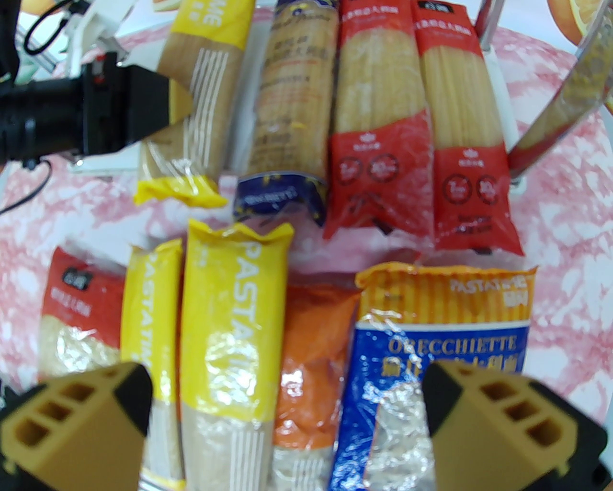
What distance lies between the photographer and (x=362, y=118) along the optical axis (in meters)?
0.216

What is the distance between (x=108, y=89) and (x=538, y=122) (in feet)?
0.924

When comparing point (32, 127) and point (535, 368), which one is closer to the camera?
point (32, 127)

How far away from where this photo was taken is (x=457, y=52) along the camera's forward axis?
218mm

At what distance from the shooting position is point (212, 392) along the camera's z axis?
22.2 centimetres

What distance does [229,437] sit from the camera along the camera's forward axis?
0.216 m

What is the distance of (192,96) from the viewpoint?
0.771 feet

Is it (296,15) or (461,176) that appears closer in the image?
(461,176)

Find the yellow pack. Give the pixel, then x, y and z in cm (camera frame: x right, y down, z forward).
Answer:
(201, 96), at (-7.0, -11.1, 23.9)

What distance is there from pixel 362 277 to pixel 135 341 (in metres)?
0.222

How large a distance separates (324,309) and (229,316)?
76 mm

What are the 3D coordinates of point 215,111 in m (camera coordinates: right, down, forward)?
(-0.058, -0.098, 0.244)

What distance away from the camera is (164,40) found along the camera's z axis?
0.342 metres

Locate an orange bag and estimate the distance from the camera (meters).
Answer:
(311, 364), 0.233 meters

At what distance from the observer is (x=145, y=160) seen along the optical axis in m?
0.242

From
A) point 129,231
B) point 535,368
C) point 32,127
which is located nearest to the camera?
point 32,127

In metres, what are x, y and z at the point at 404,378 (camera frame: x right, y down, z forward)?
(0.096, 0.119, 0.226)

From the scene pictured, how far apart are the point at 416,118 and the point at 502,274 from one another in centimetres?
15.9

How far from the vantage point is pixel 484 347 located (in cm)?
20.9
